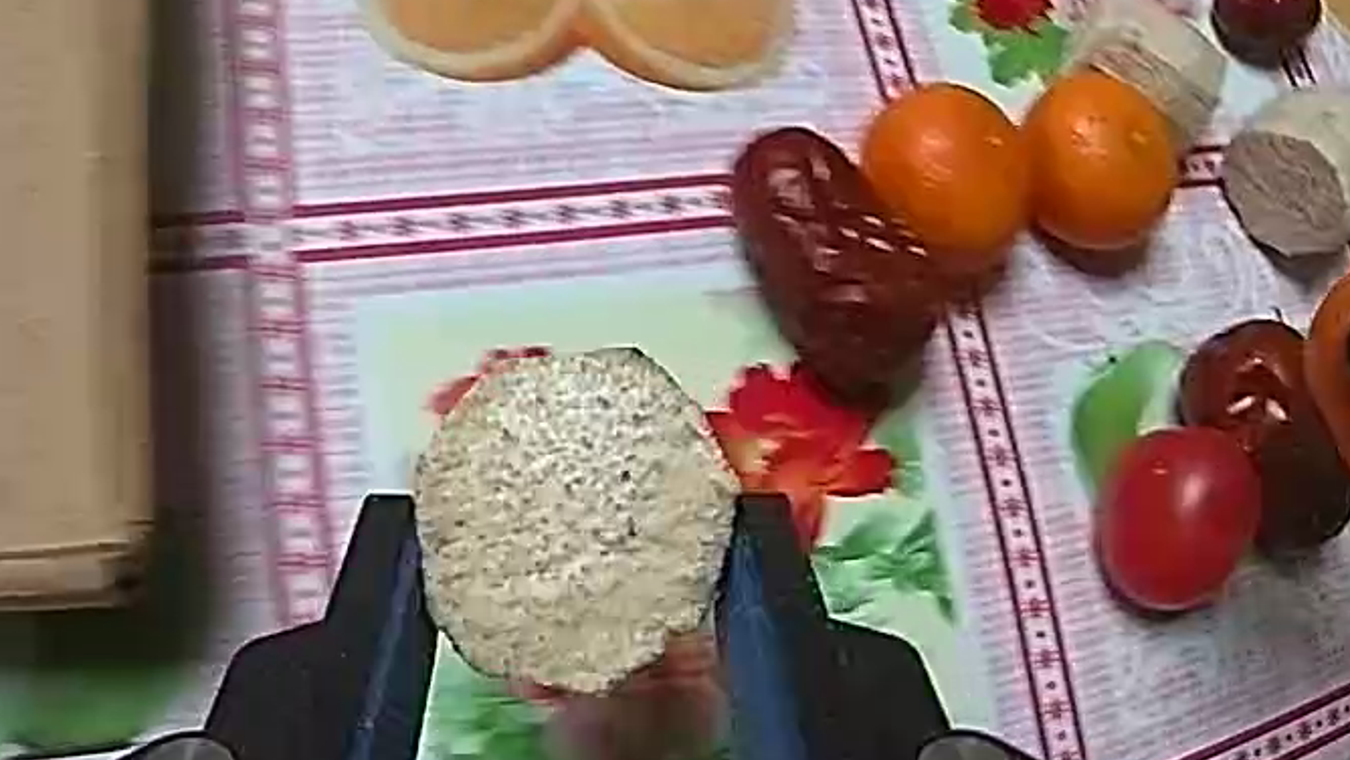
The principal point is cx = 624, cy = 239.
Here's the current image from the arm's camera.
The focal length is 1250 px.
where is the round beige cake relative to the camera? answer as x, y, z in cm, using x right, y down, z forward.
(0.0, 2.5, 11.0)
